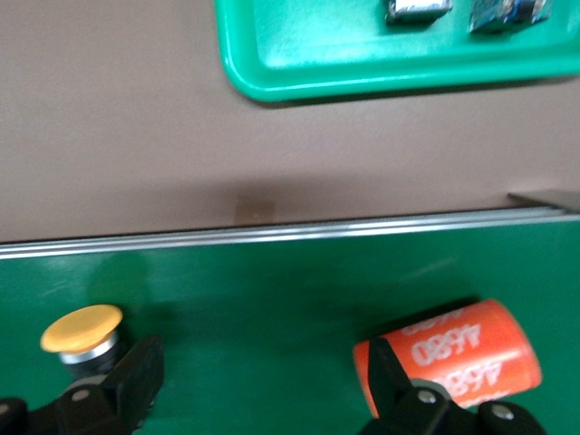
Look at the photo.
The green tray located at (286, 49) is the target; the vertical direction the yellow-orange-capped button needs to travel in the image is up.
To line the yellow-orange-capped button up with the gripper, the robot's other arm would have to move it in this image to the right.
Measured against the yellow-orange-capped button, the green tray located at (286, 49) falls to the right in the image.
